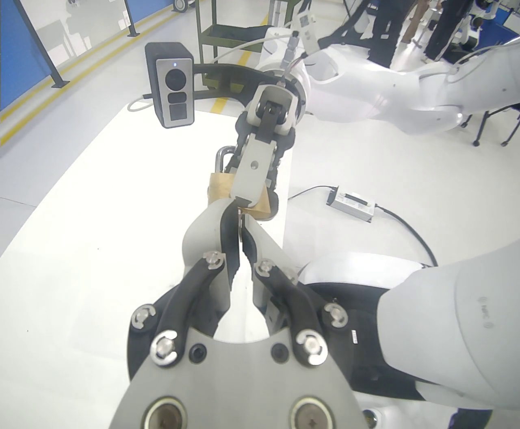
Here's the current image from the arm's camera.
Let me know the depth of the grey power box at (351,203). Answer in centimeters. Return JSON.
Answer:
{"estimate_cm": 117.2}
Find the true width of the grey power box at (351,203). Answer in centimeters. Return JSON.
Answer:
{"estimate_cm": 14.0}
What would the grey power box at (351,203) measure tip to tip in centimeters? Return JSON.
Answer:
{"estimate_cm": 28.1}
